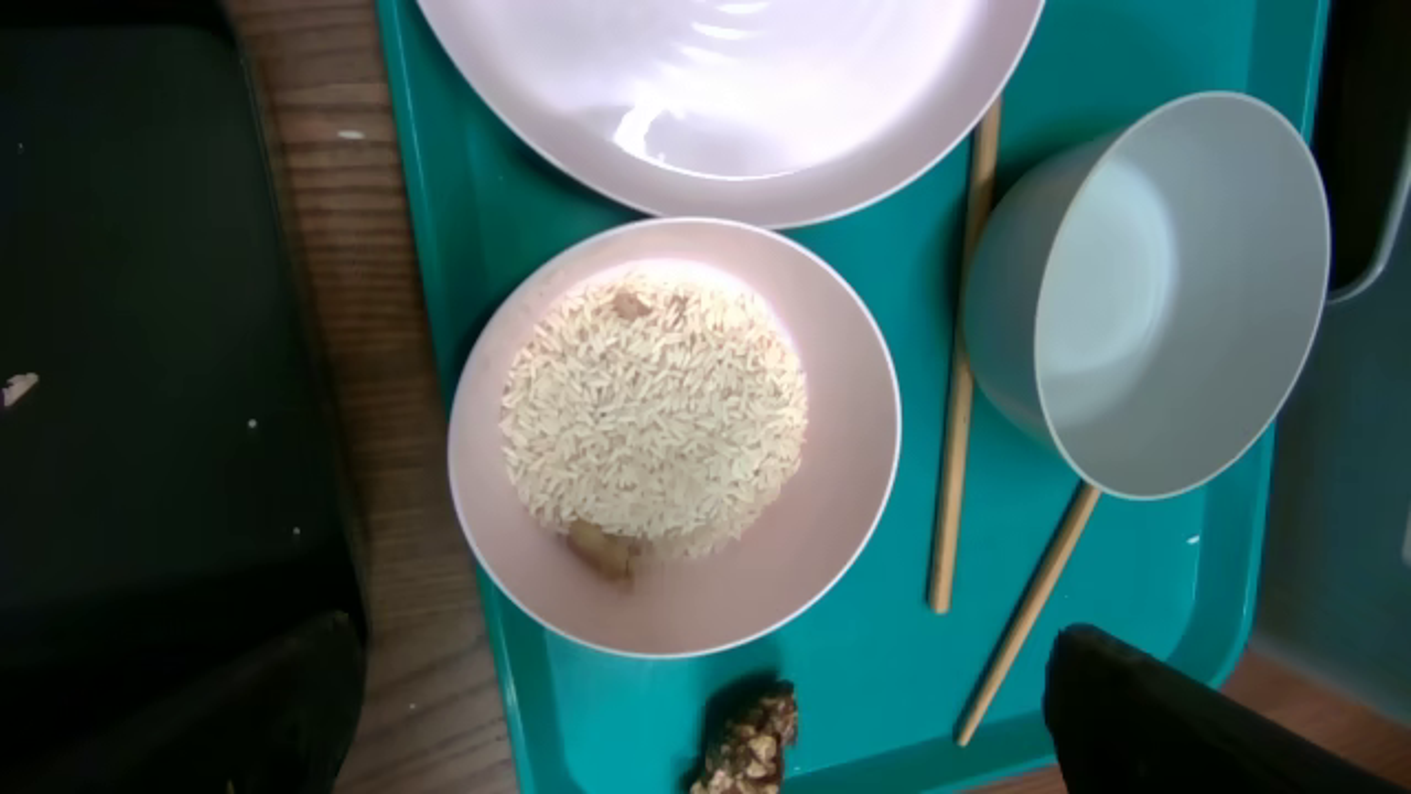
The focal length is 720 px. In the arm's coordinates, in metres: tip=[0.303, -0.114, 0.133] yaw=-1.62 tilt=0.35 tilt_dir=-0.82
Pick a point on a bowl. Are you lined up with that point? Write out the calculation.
Bowl: at (708, 603)
Where the gripper would land: (604, 430)
Offset right in the picture ~ 0.029 m
Offset up in the picture ~ -0.051 m
Picture right, in the arm's axes = (cos(yaw), sin(yaw)) = (cos(-1.62), sin(-1.62)) = (-0.049, -0.999)
Picture up, in the arm's axes = (-sin(yaw), cos(yaw)) = (0.999, -0.049)
Move = offset right * picture right + offset up * picture up = 0.029 * (-0.049, -0.999) + (-0.051) * (0.999, -0.049) = (-0.052, -0.026) m
Goal = tip + move = (0.303, -0.114) + (-0.052, -0.026) = (0.251, -0.140) m
Distance to move = sqrt((-0.052)**2 + (-0.026)**2) = 0.058 m
Lined up (within 0.02 m)? 0.058 >= 0.02, so no
